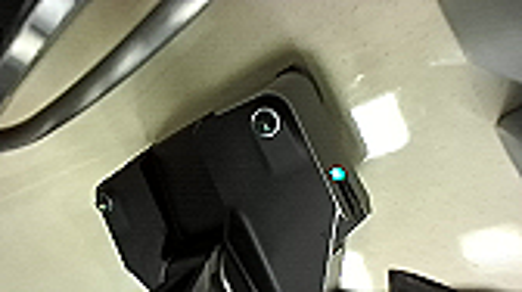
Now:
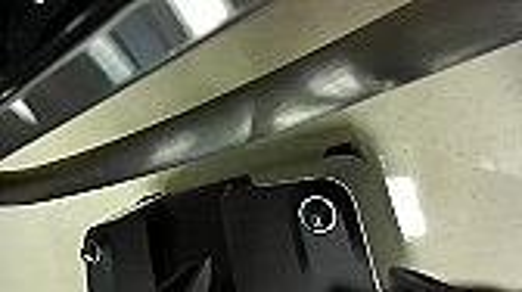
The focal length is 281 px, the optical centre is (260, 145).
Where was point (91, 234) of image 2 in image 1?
[101, 189]
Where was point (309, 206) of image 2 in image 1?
[258, 118]
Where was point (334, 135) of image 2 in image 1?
[283, 61]
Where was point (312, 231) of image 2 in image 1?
[264, 137]
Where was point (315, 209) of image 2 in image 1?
[262, 119]
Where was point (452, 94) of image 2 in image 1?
[373, 2]
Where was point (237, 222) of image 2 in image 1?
[210, 146]
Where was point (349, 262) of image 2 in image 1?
[295, 152]
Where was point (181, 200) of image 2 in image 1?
[165, 144]
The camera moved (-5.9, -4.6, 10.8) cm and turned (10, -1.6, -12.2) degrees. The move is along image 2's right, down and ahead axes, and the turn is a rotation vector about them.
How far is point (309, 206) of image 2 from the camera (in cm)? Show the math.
Same point in image 1: (258, 118)
Lens distortion: small
Without the rotation = (258, 118) rotated by (-10, 1.6, 12.2) degrees = (266, 168)
Shift in x = 266 - 309 = -43 px
Pixels from centre = 266 - 260 = 6 px
Depth = (focal length * move right - pixels from centre * move ahead) / shift = (281 * (-5.9) - 6 * 10.8) / (-43) = (-1657.9 - 64.8) / (-43) = -1722.7 / (-43) = 40.1 cm
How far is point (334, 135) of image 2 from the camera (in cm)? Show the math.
Same point in image 1: (283, 61)
Lens distortion: small
Without the rotation = (283, 61) rotated by (-10, 1.6, 12.2) degrees = (302, 119)
Shift in x = 302 - 334 = -32 px
Pixels from centre = 302 - 260 = 42 px
Depth = (focal length * move right - pixels from centre * move ahead) / shift = (281 * (-5.9) - 42 * 10.8) / (-32) = (-1657.9 - 453.6) / (-32) = -2111.5 / (-32) = 66.0 cm
